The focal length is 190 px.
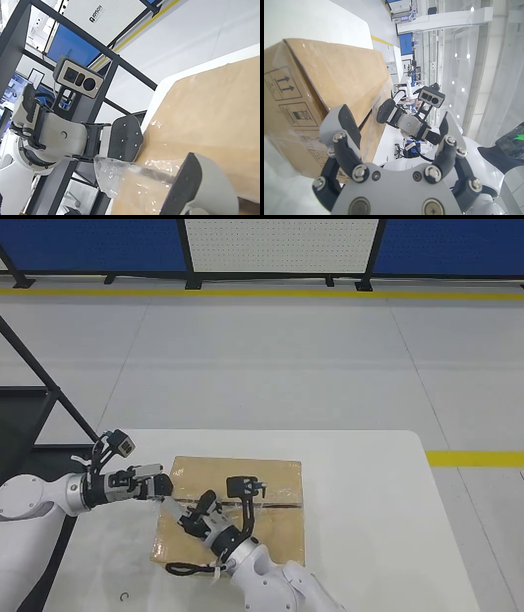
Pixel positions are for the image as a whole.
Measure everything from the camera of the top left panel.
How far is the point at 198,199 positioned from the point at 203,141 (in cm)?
10.0

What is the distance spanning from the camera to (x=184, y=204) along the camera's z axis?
3.10 inches

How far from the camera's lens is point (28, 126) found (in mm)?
164

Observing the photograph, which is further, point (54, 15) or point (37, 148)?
point (54, 15)

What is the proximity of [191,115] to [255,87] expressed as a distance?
5.6 centimetres

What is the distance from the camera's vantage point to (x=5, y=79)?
66.0 cm

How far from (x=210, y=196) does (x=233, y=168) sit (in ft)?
0.231

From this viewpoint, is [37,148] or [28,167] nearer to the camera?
[37,148]

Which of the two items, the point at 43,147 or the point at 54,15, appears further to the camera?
the point at 54,15

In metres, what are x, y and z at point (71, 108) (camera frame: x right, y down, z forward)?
(-0.269, 0.015, 0.860)

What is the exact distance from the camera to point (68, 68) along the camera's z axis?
0.249 metres

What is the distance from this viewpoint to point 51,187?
23.31 inches

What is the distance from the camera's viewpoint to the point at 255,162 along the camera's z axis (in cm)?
12.9

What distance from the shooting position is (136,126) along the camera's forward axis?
0.685 feet

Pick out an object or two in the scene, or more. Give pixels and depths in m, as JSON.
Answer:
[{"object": "cardboard box", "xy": [259, 115], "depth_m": 0.147}]

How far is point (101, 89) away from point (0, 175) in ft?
1.414

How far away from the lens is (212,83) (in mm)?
204

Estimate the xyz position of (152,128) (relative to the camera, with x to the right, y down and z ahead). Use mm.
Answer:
(27, 29, 240)
